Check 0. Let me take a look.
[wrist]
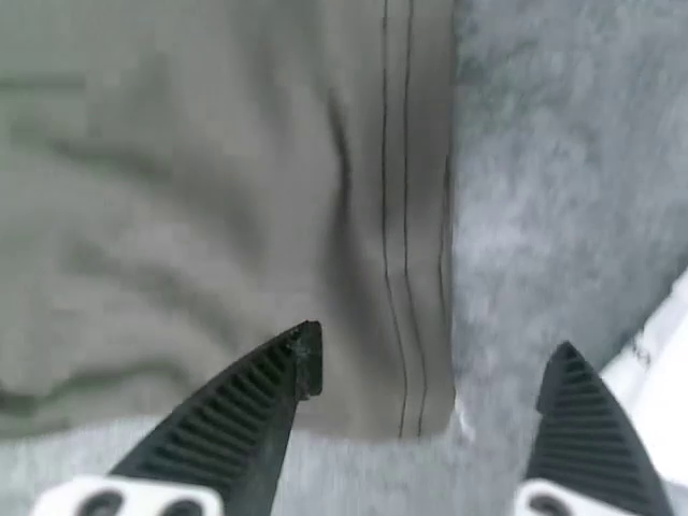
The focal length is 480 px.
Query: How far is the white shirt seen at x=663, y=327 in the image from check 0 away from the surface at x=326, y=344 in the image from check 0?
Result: 0.115 metres
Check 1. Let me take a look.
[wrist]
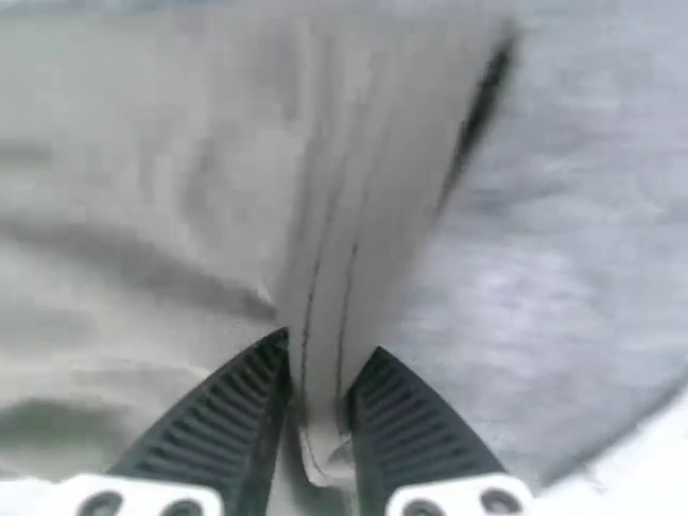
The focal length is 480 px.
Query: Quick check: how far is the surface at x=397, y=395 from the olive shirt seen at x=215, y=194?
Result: 0.073 metres
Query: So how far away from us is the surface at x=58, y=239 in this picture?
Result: 0.137 metres
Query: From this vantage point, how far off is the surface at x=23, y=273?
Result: 0.141 metres
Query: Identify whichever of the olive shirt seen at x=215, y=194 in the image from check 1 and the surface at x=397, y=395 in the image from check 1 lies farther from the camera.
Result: the olive shirt seen at x=215, y=194 in the image from check 1
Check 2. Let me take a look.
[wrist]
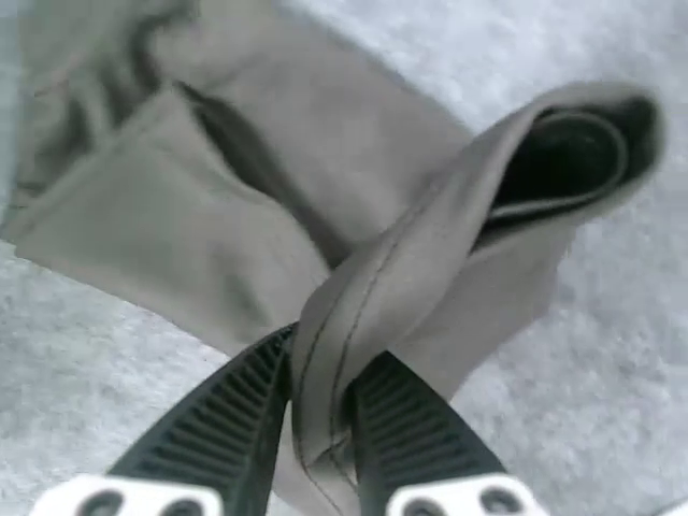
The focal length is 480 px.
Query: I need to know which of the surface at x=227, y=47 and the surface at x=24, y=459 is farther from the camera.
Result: the surface at x=24, y=459
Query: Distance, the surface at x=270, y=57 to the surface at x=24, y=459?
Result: 0.227 metres
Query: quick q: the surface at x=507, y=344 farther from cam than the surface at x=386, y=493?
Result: yes
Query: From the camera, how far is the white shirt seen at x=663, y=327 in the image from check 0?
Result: 0.161 metres
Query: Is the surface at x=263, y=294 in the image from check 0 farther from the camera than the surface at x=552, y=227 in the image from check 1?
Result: yes
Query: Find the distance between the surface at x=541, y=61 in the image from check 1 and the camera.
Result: 0.118 metres
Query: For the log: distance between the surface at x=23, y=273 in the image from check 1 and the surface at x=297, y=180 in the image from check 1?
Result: 0.085 metres
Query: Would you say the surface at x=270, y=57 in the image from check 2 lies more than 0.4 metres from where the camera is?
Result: no
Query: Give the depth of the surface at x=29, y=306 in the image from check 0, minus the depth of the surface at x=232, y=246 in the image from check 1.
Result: 0.038 metres
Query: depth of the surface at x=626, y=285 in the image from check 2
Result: 0.217 metres
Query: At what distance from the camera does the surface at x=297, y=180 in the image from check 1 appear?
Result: 0.129 metres
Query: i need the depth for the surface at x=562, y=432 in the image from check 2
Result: 0.243 metres
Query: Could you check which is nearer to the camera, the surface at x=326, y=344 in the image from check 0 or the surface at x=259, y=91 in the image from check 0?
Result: the surface at x=259, y=91 in the image from check 0
